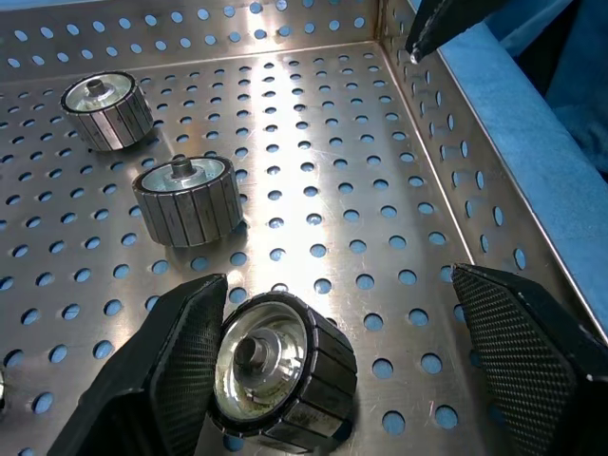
Distance, the surface at <447, 314> to the surface at <419, 180>? No need to be exact.
Answer: 6 cm
Distance, the surface at <202, 264> to the surface at <194, 224>? No need to be exact.
Answer: 2 cm
Distance, the surface at <239, 407> to the surface at <340, 174>? No need to be exact.
Answer: 10 cm
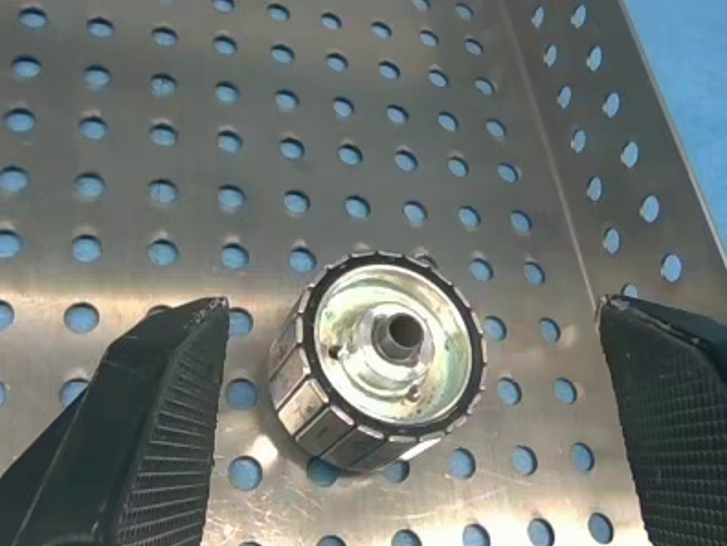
Distance, the surface at <707, 261> to the surface at <270, 127>? No need to be exact.
Answer: 13 cm
Distance, the surface at <636, 151> to the surface at <441, 32>? No need to be exact.
Answer: 8 cm
Distance, the surface at <39, 267> to the surface at <658, 190>? No need to be exact.
Answer: 17 cm
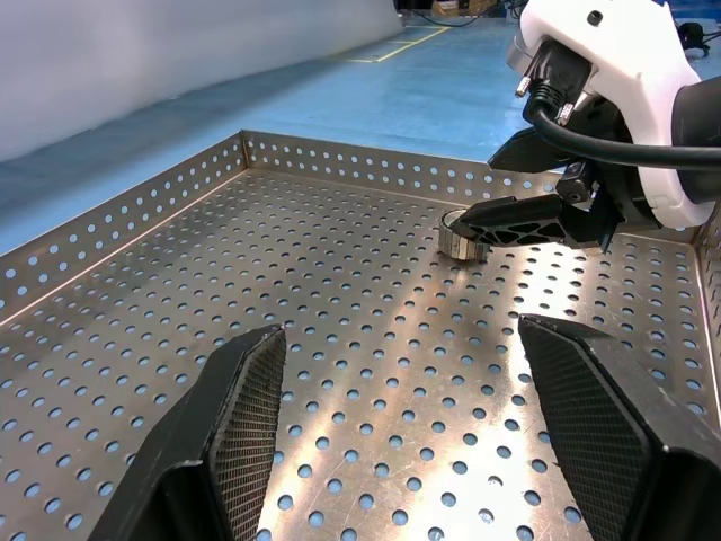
Distance, the surface at <339, 308> to the surface at <362, 356>? No need to be exact.
Answer: 4 cm
Distance, the surface at <276, 367> to the surface at <365, 265>? No need to be exact.
Answer: 21 cm
Distance, the surface at <184, 321> to the surface at <631, 78>? No need to be exact.
Answer: 25 cm
